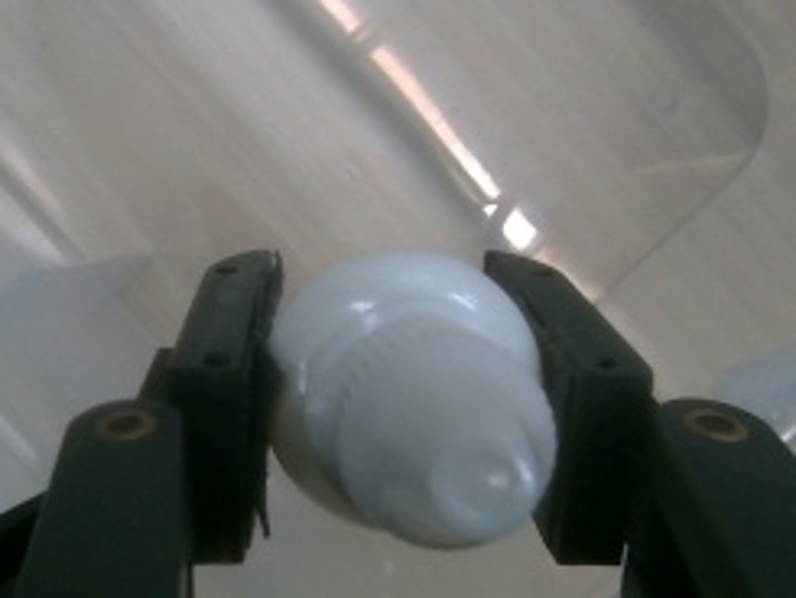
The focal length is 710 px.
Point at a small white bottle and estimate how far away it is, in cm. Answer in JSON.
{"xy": [414, 430], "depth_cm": 6.8}
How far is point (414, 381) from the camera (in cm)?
7.0
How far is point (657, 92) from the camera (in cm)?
19.3
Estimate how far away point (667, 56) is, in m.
0.192
